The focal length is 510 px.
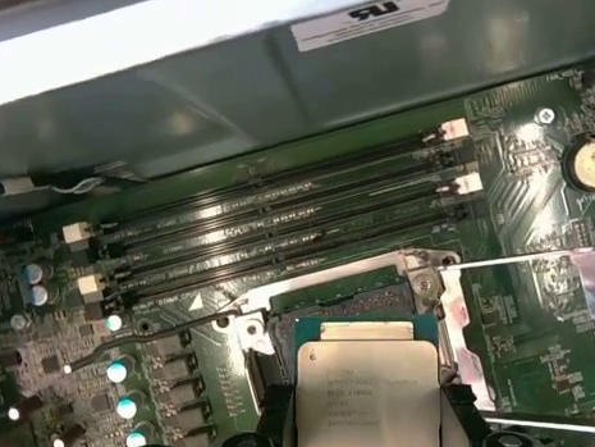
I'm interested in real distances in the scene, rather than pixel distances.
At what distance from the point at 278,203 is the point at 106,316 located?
0.081m

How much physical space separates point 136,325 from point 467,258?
0.452 ft

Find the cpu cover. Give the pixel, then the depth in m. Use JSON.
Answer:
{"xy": [547, 338], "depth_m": 0.199}

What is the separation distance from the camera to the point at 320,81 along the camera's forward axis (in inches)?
5.14

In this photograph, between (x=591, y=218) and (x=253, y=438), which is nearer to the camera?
(x=253, y=438)

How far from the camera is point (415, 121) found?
198 mm

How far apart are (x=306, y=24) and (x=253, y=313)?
13.6cm

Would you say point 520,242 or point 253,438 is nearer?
point 253,438

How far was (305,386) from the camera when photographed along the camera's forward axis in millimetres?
154

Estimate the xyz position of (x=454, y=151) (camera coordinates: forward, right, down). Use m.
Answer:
(0.181, 0.058, -0.026)

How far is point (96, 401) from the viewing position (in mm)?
217

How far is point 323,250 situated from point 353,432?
73 mm

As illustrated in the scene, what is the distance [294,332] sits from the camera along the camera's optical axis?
158 mm

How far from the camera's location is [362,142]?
0.200 meters

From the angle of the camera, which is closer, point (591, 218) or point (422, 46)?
point (422, 46)

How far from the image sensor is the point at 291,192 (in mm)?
204

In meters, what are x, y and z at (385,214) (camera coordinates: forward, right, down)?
(0.201, 0.035, -0.004)

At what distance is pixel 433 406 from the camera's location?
0.483ft
